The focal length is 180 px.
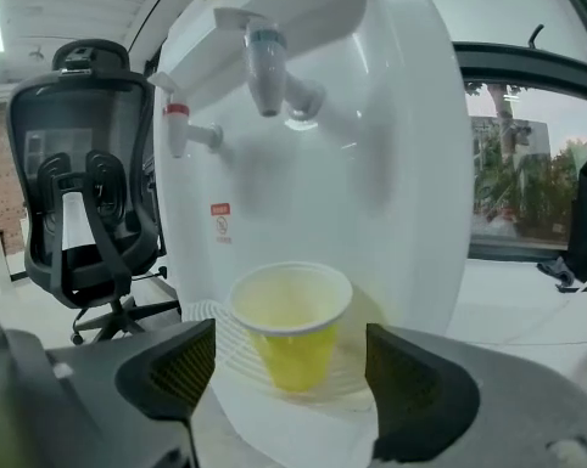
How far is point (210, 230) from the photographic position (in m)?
0.200

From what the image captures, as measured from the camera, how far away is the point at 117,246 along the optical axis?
44.3cm

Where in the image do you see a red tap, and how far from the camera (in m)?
[182, 125], 0.134 m

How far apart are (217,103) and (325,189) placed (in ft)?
0.491

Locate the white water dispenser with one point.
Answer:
(385, 113)

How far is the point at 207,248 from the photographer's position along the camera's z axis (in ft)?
0.686

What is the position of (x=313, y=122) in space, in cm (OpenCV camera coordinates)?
(1.4, -8.0, 12.0)

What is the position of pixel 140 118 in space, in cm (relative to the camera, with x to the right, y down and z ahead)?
(-47.8, -37.1, 42.5)

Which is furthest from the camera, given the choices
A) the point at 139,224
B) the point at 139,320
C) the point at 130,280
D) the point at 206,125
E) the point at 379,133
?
the point at 139,320

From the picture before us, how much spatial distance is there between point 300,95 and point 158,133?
18.6 centimetres

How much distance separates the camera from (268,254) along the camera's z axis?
0.165m

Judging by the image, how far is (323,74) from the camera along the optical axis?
104mm

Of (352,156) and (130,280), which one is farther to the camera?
(130,280)

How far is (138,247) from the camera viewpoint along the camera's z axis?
0.488 m

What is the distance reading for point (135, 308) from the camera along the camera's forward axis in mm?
661

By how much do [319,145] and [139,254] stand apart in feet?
2.117

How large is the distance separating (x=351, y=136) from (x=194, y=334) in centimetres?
13.7

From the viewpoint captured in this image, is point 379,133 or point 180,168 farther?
point 180,168

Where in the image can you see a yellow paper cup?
(289, 326)

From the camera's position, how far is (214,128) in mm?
169

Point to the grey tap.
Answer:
(266,60)
